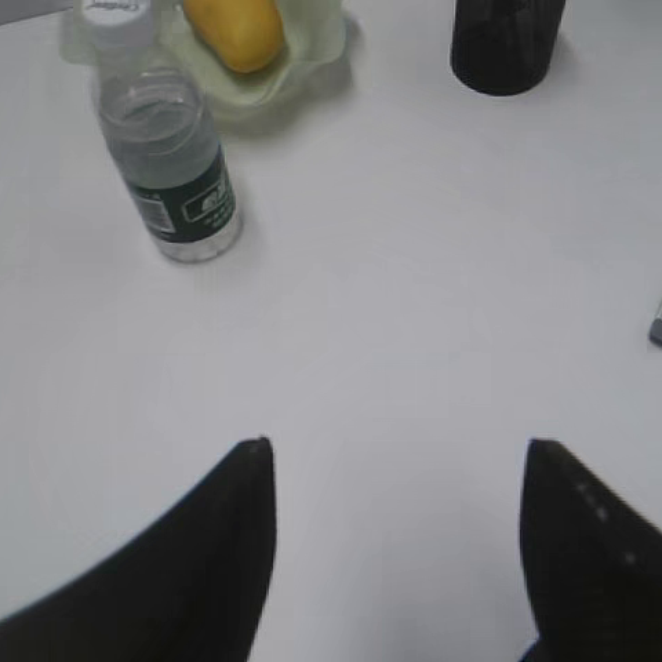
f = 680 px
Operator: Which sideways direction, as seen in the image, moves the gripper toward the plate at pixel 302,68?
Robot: Left
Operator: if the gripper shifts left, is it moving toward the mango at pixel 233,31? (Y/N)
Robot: Y
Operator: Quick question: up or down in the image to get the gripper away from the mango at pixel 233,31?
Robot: Down
